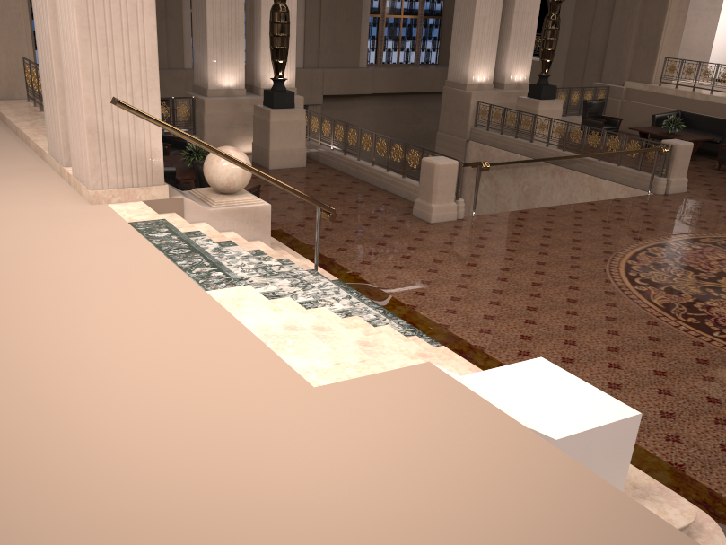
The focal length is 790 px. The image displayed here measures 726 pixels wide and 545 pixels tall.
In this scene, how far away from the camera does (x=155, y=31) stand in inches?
284

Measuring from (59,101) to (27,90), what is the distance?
14.7 feet

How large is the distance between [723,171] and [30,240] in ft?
44.0

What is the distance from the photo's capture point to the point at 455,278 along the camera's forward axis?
29.3ft

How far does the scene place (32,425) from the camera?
3.66 metres

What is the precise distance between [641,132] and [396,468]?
50.7 ft

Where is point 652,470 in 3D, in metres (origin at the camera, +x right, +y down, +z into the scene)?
(2.00, 1.36, 5.40)

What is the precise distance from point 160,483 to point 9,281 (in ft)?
9.06

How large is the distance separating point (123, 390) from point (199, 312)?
112 cm

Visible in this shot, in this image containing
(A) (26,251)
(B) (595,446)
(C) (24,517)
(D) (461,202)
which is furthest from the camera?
(D) (461,202)

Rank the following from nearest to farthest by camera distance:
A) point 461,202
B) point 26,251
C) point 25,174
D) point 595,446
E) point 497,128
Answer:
point 595,446
point 26,251
point 25,174
point 461,202
point 497,128

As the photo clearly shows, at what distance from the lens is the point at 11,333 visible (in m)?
4.60

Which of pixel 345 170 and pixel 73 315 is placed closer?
pixel 73 315

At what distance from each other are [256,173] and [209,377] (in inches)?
138

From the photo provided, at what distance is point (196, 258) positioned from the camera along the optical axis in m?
6.08

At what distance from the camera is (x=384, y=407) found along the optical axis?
403cm

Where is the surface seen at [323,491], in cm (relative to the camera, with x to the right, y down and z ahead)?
(-17, 93, 329)

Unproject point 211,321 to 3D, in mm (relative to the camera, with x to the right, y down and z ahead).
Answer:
(-953, 310, 4942)

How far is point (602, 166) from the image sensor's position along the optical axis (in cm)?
1441

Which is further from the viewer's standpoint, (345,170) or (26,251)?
(345,170)

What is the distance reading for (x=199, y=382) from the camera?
164 inches

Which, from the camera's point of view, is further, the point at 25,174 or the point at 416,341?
the point at 25,174

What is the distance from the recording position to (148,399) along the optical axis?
3961 mm
